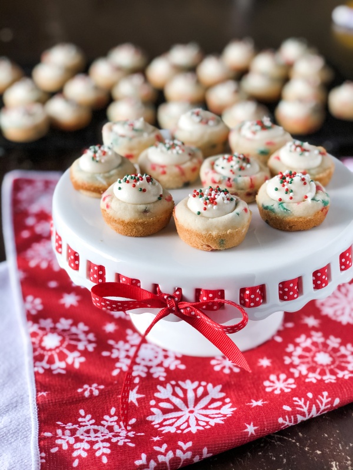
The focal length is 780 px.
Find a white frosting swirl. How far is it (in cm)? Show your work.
Position in the image: (211, 202)
Endpoints: (187, 202), (236, 202)
Size in pixels = 236 - 187 = 49 px
True size: about 3.0 cm
Distance from the camera = focal length * true size / size in pixels = 780 * 3.0 / 49 = 47.8 cm
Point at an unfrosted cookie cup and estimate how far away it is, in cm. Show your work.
Position in the image: (212, 219)
Endpoints: (174, 218), (249, 221)
Size in pixels = sqrt((249 - 174)^2 + (221 - 218)^2) = 75 px
True size: about 4.7 cm
Distance from the camera = focal length * true size / size in pixels = 780 * 4.7 / 75 = 48.9 cm
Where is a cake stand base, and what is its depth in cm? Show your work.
Position in the image: (198, 342)
Endpoints: (140, 332), (275, 332)
Size in pixels = 275 - 140 = 135 px
True size: about 9.5 cm
Distance from the camera = focal length * true size / size in pixels = 780 * 9.5 / 135 = 54.9 cm
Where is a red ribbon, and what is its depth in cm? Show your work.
Position in the image: (166, 309)
Endpoints: (93, 302), (243, 356)
Size in pixels = sqrt((243 - 93)^2 + (356 - 302)^2) = 159 px
True size: about 9.9 cm
Distance from the camera = focal length * true size / size in pixels = 780 * 9.9 / 159 = 48.6 cm
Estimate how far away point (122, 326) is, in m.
0.580
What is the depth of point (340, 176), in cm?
55.1
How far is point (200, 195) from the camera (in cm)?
48.8
